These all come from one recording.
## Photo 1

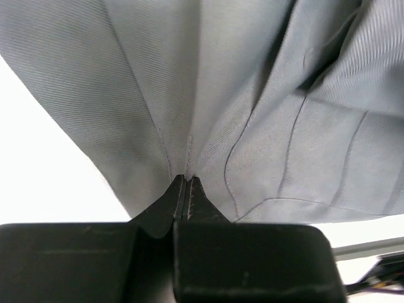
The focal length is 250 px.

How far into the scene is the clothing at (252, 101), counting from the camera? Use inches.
It's 5.1 inches away.
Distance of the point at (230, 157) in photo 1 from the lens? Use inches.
The point at (230, 157) in photo 1 sits about 6.2 inches away.
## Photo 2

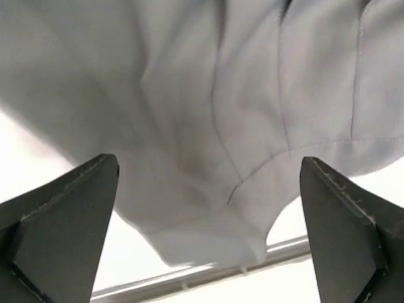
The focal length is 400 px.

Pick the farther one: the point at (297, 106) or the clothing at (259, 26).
Looks like the point at (297, 106).
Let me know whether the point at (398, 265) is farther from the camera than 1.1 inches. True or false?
True.
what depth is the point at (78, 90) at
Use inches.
I'd say 8.2 inches.
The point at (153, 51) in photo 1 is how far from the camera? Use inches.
Roughly 4.2 inches.
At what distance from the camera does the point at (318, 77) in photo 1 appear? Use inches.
I'd estimate 5.1 inches.
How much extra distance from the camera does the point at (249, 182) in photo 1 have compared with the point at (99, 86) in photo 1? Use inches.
Depth difference is 2.3 inches.
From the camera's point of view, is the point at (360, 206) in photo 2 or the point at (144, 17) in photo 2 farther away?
The point at (144, 17) in photo 2 is the farther one.
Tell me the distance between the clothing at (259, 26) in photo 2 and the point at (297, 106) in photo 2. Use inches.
Just about 2.4 inches.
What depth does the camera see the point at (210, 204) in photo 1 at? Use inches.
It's 3.9 inches away.
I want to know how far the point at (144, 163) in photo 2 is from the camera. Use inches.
The depth is 9.8 inches.
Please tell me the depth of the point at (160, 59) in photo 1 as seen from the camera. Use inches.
Approximately 4.3 inches.
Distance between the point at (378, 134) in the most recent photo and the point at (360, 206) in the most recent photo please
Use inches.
Straight line: 7.9 inches.
